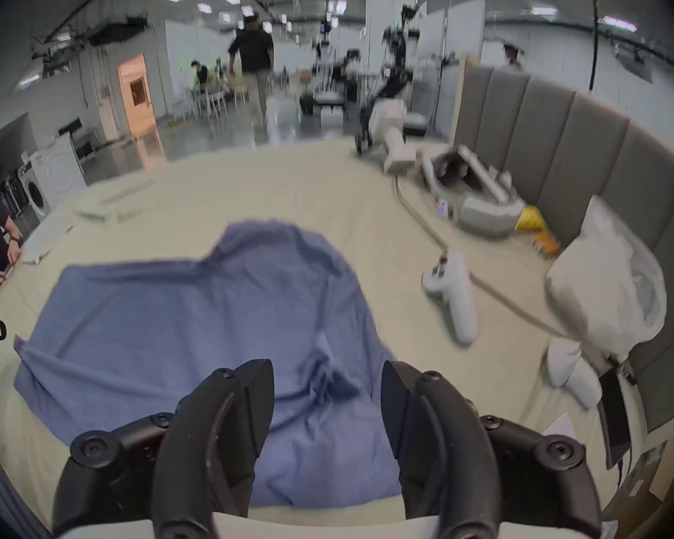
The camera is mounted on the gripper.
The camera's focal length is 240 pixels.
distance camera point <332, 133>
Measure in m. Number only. 2.48
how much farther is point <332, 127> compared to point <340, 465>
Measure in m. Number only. 2.53
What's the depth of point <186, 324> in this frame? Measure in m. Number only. 0.27
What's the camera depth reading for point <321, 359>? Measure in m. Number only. 0.25
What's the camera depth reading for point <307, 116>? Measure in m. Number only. 3.21
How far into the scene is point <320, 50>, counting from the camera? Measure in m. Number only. 2.43
